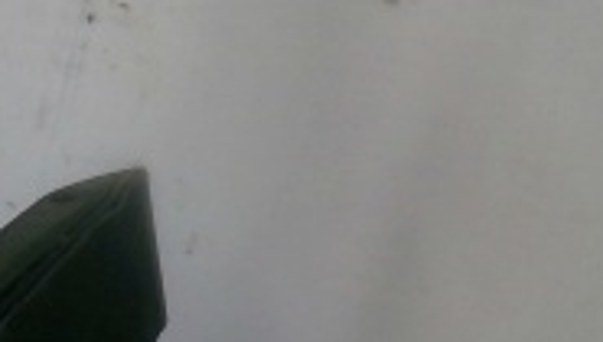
how much deeper in the frame is the point at x=1, y=66 than the point at x=594, y=236
57 mm
Estimate the camera's range to the point at x=200, y=128.
328 mm
How far into the scene is the point at x=151, y=4, counting from the camera?
332 mm
